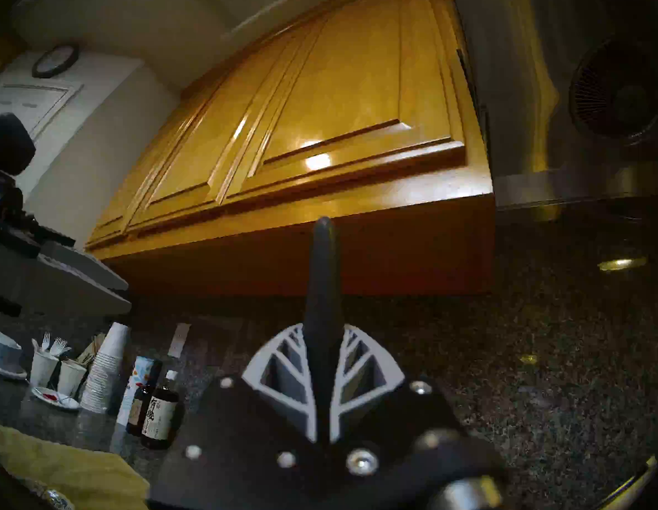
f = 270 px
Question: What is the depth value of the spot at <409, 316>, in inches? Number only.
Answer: 20.8

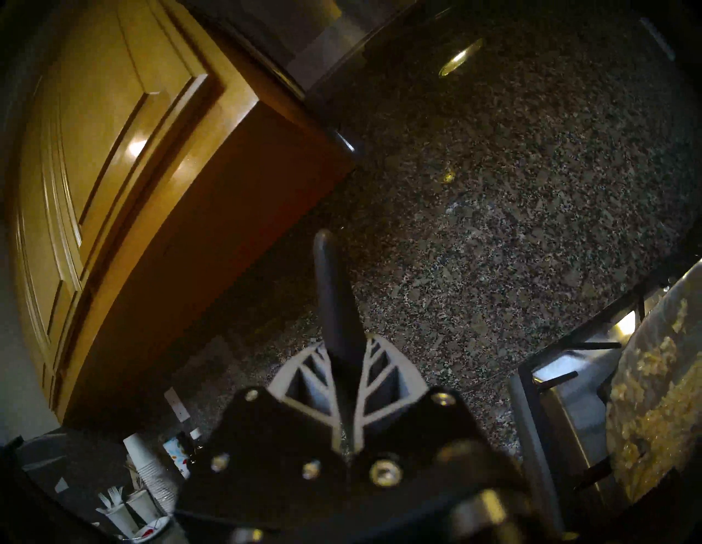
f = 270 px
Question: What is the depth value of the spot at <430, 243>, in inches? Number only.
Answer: 18.2

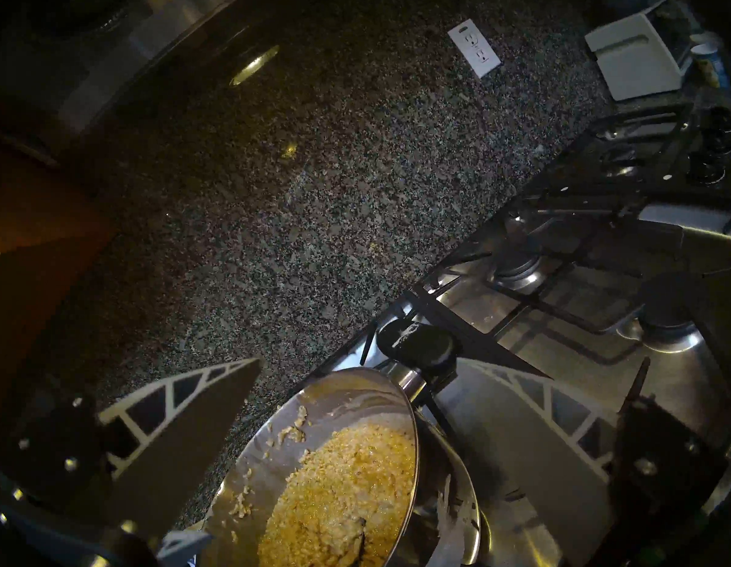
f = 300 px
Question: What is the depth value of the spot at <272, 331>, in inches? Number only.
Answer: 22.8

